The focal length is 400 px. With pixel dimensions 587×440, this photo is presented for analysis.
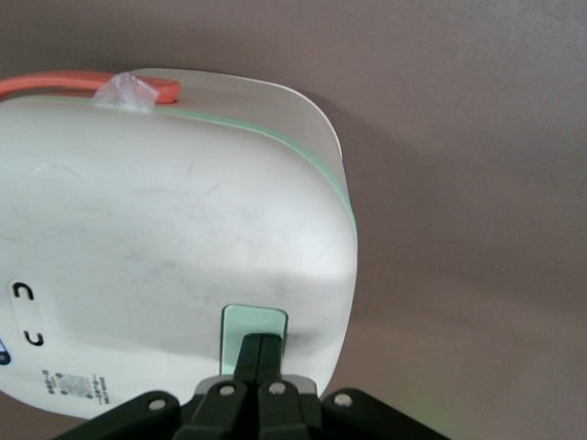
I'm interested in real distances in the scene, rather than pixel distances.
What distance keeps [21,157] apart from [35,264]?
0.135 feet

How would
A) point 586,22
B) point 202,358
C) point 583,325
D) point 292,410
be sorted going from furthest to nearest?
point 583,325, point 586,22, point 202,358, point 292,410

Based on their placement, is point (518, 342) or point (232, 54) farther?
point (518, 342)

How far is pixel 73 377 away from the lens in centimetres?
17.6

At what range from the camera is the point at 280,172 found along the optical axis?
0.457ft

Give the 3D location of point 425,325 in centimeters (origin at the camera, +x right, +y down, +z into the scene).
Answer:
(12.5, 9.9, 37.8)

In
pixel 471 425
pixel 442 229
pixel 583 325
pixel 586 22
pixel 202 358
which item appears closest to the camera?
pixel 202 358

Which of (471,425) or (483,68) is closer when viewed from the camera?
(483,68)

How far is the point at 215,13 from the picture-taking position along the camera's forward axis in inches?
10.58

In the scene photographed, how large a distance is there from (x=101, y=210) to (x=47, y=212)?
0.020 meters

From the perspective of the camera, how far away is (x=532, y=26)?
257mm

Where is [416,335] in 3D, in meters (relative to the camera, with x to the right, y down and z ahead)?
(0.118, 0.111, 0.384)

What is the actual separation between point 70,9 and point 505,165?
1.110ft

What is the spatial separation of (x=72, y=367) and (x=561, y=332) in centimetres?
39.8

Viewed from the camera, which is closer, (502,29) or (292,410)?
(292,410)

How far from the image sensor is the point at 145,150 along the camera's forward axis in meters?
0.134

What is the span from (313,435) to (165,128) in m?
0.107

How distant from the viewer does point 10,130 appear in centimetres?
13.5

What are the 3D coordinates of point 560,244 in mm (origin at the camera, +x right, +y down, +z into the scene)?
(221, 20, 328)

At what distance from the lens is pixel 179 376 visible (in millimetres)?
169

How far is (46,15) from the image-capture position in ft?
0.912

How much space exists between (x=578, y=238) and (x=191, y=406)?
13.43 inches

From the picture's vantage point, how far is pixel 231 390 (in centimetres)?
11.1
